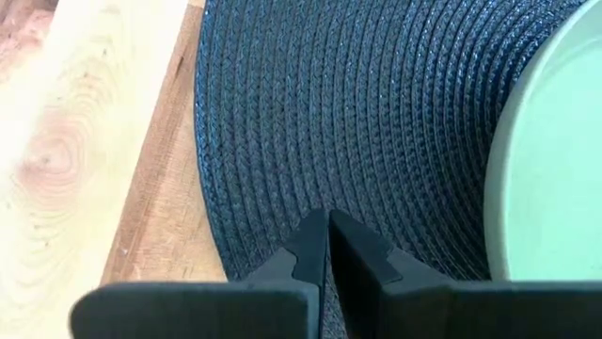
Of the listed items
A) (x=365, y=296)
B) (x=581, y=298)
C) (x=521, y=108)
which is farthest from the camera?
(x=521, y=108)

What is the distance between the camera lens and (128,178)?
0.119 meters

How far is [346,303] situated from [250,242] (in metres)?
0.054

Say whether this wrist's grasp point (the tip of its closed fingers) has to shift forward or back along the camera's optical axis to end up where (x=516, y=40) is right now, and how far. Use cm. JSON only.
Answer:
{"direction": "forward", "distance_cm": 3.3}

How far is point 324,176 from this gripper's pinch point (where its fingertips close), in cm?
2.6

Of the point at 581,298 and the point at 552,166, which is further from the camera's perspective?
the point at 552,166

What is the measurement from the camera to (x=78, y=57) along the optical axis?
11.7cm

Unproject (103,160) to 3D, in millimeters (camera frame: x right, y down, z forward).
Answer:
(-78, -5, 117)

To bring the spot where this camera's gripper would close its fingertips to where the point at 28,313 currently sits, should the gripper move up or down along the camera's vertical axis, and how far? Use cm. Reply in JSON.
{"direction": "down", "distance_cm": 3.3}

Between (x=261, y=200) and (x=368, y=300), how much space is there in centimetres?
6.9

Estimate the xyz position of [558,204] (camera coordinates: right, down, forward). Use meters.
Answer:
(0.115, 0.015, 0.135)

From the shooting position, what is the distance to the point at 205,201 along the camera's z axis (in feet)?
0.396

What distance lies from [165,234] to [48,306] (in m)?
0.049

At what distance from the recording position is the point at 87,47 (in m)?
0.118

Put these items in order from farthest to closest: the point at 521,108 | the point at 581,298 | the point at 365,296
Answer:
the point at 521,108 > the point at 365,296 > the point at 581,298

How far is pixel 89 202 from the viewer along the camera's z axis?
0.116 meters

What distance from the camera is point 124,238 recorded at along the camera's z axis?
11.8 cm

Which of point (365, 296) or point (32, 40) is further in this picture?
point (32, 40)

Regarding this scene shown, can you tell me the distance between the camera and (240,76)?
0.408ft

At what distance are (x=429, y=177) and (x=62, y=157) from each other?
0.491 feet

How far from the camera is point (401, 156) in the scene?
13.4 centimetres

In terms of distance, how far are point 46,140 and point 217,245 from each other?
0.076 meters

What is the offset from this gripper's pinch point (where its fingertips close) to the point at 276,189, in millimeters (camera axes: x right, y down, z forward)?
(-21, -12, 16)

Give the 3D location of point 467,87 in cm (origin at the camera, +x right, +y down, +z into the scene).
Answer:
(7.5, -3.9, 13.8)

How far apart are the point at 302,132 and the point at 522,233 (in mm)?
106

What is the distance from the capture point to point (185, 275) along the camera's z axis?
0.396 feet
